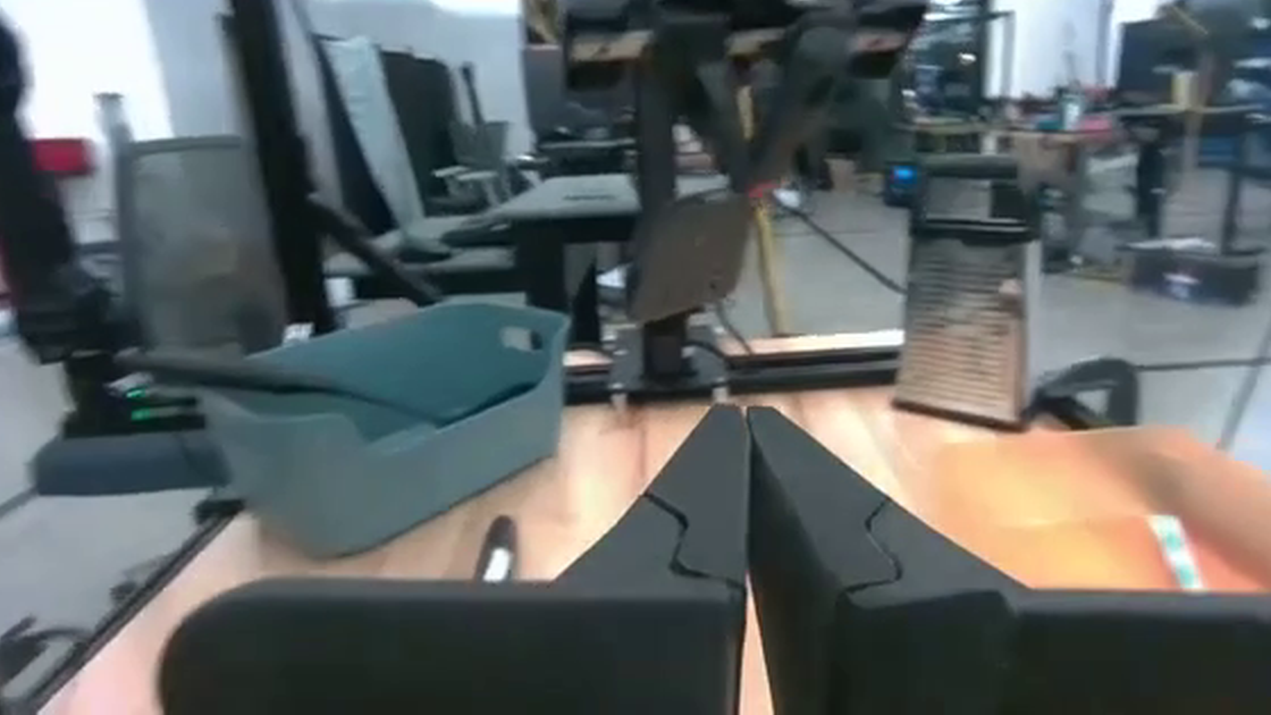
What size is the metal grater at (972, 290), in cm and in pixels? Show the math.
Real span ≈ 23.9 cm
Edges: (960, 419), (985, 164)
Span in the image = sqrt((985 - 960)^2 + (419 - 164)^2) = 256 px
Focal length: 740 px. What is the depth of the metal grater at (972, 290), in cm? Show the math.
Distance from the camera = focal length * real span / span in the image = 740 * 23.9 / 256 = 69.1 cm
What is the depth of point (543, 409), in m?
0.64
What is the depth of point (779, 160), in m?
0.33
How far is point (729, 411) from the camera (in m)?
0.10
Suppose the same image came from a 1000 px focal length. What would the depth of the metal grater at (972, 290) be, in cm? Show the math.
Distance from the camera = focal length * real span / span in the image = 1000 * 23.9 / 256 = 93.4 cm
